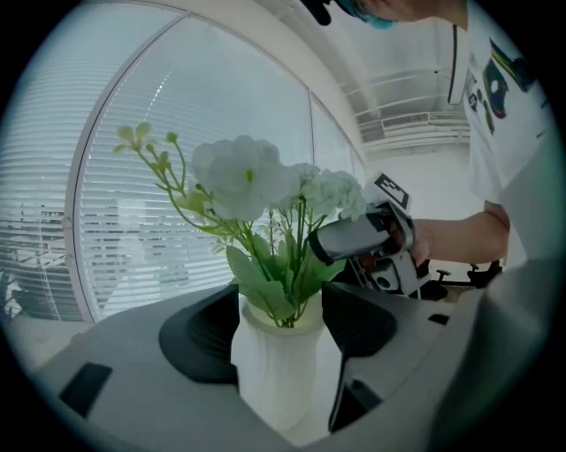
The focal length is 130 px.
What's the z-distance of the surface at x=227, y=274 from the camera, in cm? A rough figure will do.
About 49 cm
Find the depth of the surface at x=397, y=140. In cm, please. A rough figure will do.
About 192 cm
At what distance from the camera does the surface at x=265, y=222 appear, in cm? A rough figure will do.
About 61 cm
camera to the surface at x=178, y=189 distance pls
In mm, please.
About 351 mm
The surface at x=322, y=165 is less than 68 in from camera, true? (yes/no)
Yes
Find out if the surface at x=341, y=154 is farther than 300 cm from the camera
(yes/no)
No
